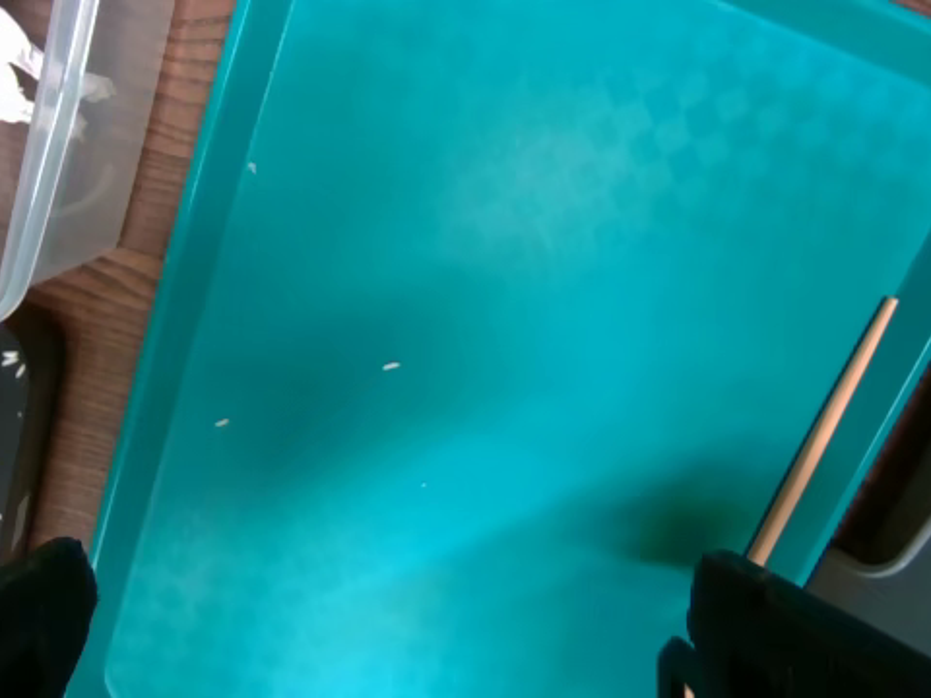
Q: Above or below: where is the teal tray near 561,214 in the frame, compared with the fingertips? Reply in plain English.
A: The teal tray near 561,214 appears above the fingertips in the frame.
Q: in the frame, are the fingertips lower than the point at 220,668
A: No.
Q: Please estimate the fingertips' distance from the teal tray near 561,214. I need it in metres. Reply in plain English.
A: Close to 0.192 metres.
